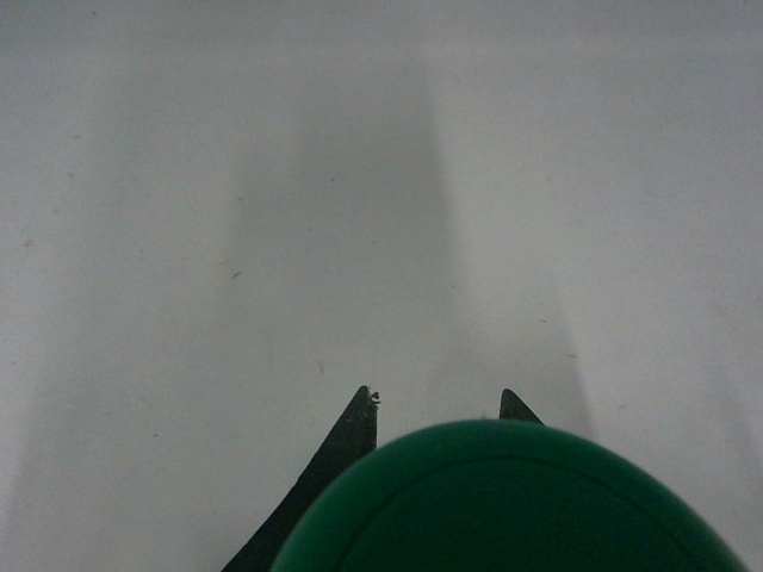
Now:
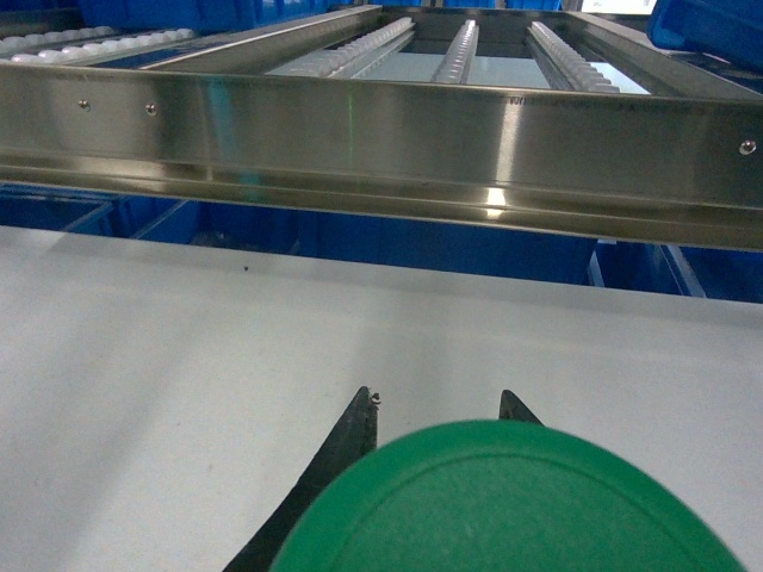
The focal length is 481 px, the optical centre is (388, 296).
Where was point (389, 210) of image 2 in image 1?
out of view
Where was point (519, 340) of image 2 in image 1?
[466, 44]
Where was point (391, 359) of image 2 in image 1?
[182, 125]
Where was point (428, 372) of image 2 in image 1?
[272, 141]
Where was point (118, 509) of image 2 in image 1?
out of view
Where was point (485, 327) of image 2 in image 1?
[391, 27]
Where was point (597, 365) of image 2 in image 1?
[634, 73]
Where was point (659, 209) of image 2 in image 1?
out of view
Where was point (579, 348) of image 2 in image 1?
[593, 45]
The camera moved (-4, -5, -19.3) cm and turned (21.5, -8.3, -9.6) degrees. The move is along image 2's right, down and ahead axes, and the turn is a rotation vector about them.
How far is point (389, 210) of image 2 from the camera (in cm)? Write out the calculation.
Match in image 1: out of view, so can't triangulate
Depth by eye ≈ 36.8 cm
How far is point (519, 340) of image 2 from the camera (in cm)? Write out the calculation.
Match in image 1: (466, 44)
Lens distortion: small
Without the rotation = (466, 44) rotated by (-21.5, 8.3, 9.6) degrees = (552, 259)
Disparity in y = 259 − 340 = -81 px
Pixels from centre = 259 − 296 = -37 px
Depth = (focal length × move down − pixels from centre × move ahead) ÷ disparity = (481 × (-5) − (-37) × (-19.3)) ÷ (-81) = (-2405 − 714.1) ÷ (-81) = -3119.1 ÷ (-81) = 38.5 cm
